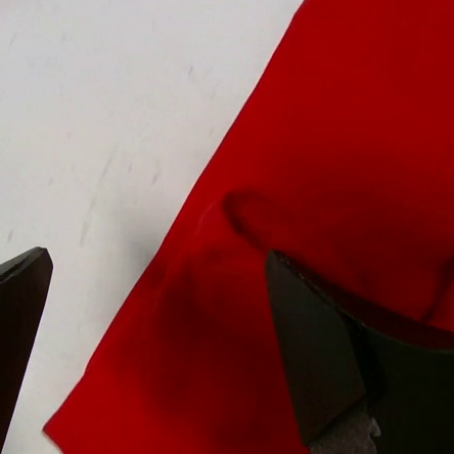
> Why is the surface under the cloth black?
It isn't black; the surface is white with some faint marks.
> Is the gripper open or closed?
The gripper is open, with its fingers well apart.
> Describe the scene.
A bright red cloth with some folds lies on a white, scuffed surface. Dark gripper fingers show at the left edge and the lower right of the view.
> Where's the cloth at (x=358, y=148) relative to the claw, left or right?
right
> What's the z-distance of the cloth at (x=358, y=148) from the camera? Report lengths in millimetres.
162mm
